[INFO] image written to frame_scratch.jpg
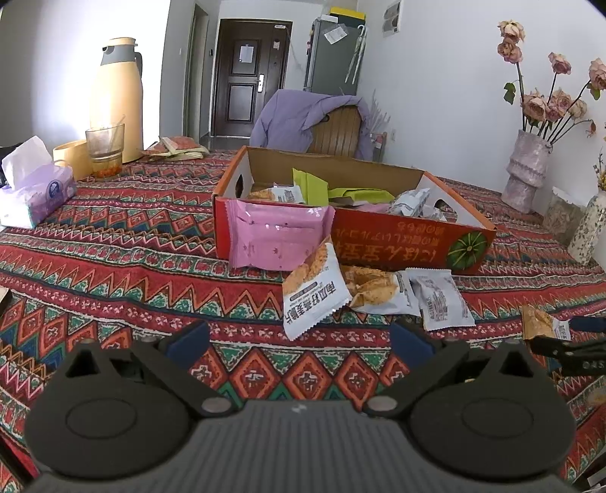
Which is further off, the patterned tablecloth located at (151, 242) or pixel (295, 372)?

the patterned tablecloth located at (151, 242)

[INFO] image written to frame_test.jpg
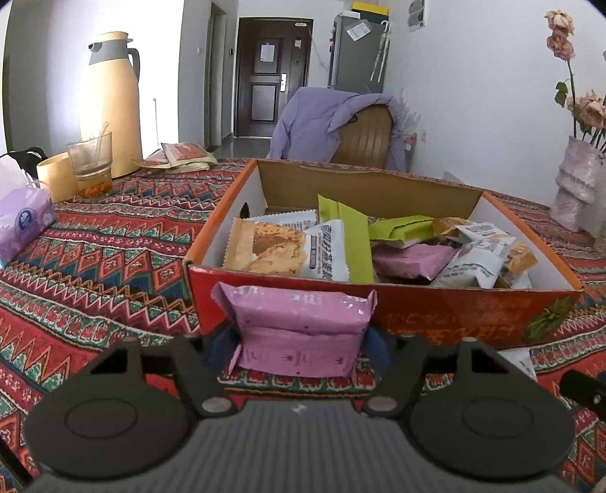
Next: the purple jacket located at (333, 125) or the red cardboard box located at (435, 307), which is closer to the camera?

the red cardboard box

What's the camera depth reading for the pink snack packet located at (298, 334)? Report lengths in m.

approximately 0.131 meters

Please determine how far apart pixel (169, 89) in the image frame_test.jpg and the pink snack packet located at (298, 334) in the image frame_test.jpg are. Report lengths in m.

approximately 2.790 meters

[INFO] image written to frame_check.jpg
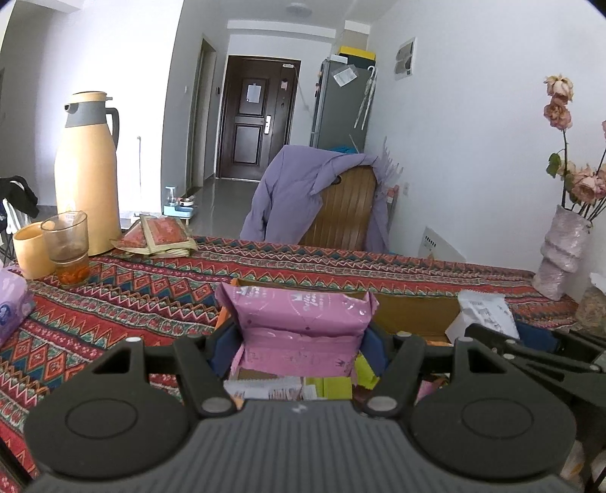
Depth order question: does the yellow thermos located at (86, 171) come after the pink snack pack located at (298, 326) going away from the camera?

yes

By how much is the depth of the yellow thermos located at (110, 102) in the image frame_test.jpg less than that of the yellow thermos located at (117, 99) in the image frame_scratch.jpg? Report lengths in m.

0.072 meters

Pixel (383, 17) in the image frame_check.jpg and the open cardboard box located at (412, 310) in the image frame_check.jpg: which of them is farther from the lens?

pixel (383, 17) in the image frame_check.jpg

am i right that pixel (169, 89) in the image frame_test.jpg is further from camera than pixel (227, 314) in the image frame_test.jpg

yes

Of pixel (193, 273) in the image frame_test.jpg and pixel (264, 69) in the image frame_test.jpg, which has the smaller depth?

pixel (193, 273) in the image frame_test.jpg

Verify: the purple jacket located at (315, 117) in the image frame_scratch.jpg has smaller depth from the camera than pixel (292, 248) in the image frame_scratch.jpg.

no

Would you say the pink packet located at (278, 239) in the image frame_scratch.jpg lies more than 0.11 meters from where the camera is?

yes

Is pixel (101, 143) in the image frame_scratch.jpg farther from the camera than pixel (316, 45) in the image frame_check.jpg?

no

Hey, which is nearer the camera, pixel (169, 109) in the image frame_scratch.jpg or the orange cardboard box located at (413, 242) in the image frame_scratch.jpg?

the orange cardboard box located at (413, 242) in the image frame_scratch.jpg

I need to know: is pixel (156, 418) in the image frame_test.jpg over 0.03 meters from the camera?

yes

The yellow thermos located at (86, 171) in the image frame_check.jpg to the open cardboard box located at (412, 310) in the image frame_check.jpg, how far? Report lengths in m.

approximately 0.584 meters

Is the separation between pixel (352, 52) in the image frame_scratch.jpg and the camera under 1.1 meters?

no

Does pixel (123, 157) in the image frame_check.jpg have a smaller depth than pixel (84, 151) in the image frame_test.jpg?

no

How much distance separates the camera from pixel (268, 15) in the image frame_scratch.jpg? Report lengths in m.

approximately 3.341 meters

